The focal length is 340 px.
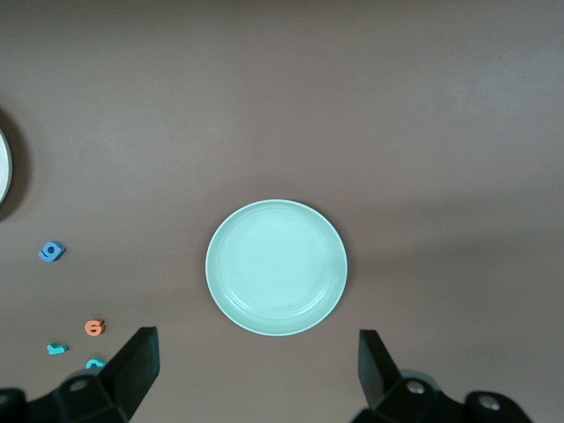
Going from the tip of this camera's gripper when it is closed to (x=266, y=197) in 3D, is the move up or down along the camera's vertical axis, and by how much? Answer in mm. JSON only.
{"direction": "up", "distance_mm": 81}

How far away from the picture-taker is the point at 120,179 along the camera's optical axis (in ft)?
1.614

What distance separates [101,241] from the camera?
19.96 inches

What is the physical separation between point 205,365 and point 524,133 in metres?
0.576

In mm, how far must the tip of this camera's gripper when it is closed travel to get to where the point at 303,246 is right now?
333

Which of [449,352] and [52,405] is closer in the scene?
[52,405]

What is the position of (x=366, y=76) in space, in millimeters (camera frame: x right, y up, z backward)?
(111, 185, -460)

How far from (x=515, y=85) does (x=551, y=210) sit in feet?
0.597

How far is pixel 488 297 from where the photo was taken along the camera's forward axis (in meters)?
0.500

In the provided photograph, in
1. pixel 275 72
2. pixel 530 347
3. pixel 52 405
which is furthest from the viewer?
pixel 530 347

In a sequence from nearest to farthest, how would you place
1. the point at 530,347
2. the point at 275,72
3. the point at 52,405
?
1. the point at 52,405
2. the point at 275,72
3. the point at 530,347

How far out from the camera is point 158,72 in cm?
46.8

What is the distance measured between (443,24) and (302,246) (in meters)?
0.354

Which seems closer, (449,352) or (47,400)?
(47,400)

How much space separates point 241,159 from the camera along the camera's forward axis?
48.2cm

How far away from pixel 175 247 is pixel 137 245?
0.188ft

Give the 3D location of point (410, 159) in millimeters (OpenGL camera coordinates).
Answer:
(176, 75, -475)

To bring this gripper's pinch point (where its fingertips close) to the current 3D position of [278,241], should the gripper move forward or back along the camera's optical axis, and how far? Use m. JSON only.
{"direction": "forward", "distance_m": 0.331}

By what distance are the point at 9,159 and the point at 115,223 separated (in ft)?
0.542

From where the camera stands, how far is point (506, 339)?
509 millimetres

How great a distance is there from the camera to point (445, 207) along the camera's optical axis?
0.483m

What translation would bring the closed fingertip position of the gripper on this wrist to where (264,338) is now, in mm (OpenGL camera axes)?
(-19, -134, -358)

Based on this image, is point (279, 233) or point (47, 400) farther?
point (279, 233)

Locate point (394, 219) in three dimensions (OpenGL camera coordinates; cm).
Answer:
(15.8, -1.0, -48.8)

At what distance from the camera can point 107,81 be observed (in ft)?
1.548

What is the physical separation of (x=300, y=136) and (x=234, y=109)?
9.9 cm

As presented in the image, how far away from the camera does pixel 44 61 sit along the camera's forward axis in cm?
47.0
